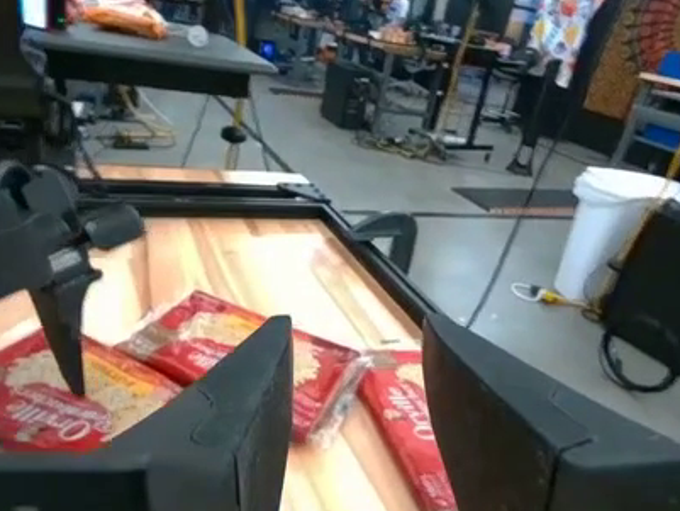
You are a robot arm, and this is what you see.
### Depth order question: does point (207, 50) come after point (553, 262) going away from the camera?
(1) No
(2) Yes
(1)

### Is point (674, 243) more in the foreground than point (294, 131)?
(1) Yes
(2) No
(1)

### How much distance separates the camera from point (652, 291)?
(1) 3.07 meters
(2) 2.15 meters
(2)

### Please determine whether point (380, 175) is closer to the camera than point (99, 289).
(1) No
(2) Yes
(1)

### Quick check: how far is point (553, 262) from point (652, 291)?
(1) 2.91 meters
(2) 0.87 meters
(3) 0.47 meters
(4) 1.59 meters
(2)

### Between point (674, 243) and point (207, 50), how far is it?
(1) 3.04 meters
(2) 1.86 meters
(2)

